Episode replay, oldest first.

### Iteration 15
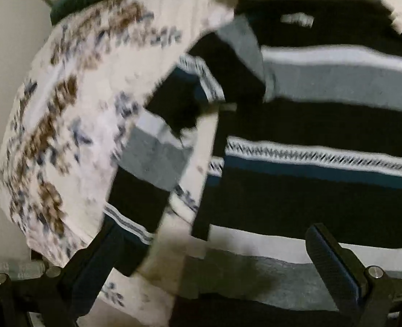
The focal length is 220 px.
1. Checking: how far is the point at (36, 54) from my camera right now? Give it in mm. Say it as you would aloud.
Seven hundred forty-two millimetres.
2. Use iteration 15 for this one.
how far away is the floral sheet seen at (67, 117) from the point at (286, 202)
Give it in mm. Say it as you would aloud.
Four hundred ninety millimetres.

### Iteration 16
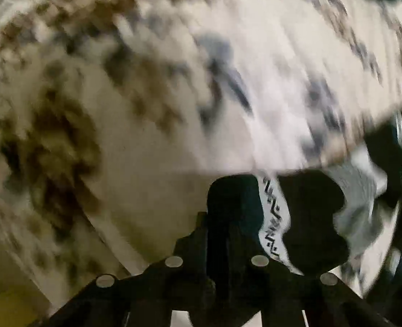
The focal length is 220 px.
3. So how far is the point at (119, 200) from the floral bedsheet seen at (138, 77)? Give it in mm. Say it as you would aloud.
One hundred three millimetres.
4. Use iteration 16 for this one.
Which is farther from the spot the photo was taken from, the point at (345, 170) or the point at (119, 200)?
The point at (345, 170).

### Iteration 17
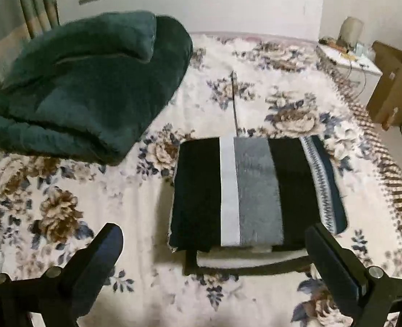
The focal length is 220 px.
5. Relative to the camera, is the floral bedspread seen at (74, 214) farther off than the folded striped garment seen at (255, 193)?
Yep.
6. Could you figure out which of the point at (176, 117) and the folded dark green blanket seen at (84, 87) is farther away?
The point at (176, 117).
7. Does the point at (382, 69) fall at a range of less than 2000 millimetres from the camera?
Yep.
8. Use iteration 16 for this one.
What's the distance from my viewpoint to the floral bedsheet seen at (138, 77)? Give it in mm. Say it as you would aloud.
One hundred seventy-seven millimetres.

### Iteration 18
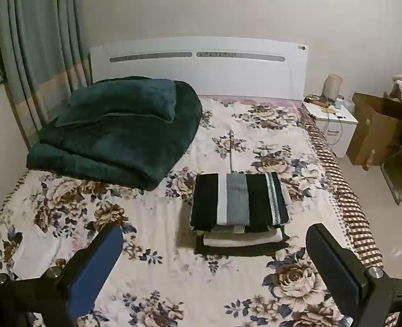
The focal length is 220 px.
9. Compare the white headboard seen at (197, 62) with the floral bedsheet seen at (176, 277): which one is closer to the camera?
The floral bedsheet.
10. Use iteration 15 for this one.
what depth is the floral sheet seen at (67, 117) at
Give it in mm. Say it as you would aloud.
Four hundred fifty millimetres.
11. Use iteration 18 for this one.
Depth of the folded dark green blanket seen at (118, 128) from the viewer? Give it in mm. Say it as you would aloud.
Nine hundred sixty-five millimetres.
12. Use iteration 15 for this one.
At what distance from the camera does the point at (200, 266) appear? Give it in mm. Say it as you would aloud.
Two hundred sixty-two millimetres.
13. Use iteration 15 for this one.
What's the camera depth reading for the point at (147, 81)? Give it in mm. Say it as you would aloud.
Three hundred eighty-seven millimetres.
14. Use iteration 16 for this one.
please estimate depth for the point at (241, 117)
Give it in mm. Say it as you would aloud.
One hundred eighty-four millimetres.
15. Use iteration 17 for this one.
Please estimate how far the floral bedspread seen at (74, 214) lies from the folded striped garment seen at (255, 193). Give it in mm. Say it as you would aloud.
Four hundred forty millimetres.
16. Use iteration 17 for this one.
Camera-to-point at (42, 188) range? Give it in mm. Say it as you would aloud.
Five hundred twenty-two millimetres.
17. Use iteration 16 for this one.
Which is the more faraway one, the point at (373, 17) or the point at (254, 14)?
The point at (373, 17).
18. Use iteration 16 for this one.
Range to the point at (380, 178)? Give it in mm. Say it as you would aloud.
One hundred ninety-six millimetres.
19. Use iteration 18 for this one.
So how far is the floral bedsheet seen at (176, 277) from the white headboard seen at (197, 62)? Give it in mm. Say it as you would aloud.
One thousand four hundred thirty-five millimetres.
